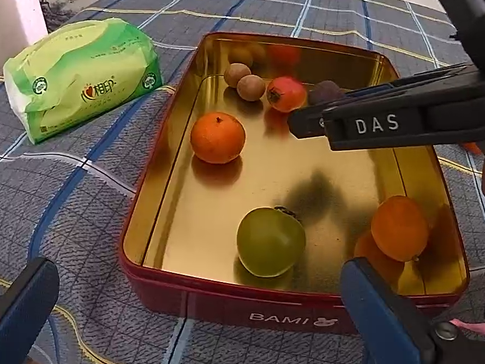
Prompt: which direction does the green fruit at pixel <270, 241> need to be dragged to reach the green tissue pack, right or left?
Options: right | left
Response: left

Prompt: Going by the picture alone, is the green tissue pack up or down from the green fruit at pixel <270, 241>? One word.
Options: down | up
Response: up

Prompt: So to get the green fruit at pixel <270, 241> to the green tissue pack, are we moving it closer to the camera or farther from the camera?
Options: closer | farther
Response: farther

Prompt: The gripper's maximum opening is 0.8 inches. Is the green fruit at pixel <270, 241> narrow enough to go between the fingers?
Options: No | Yes
Response: No

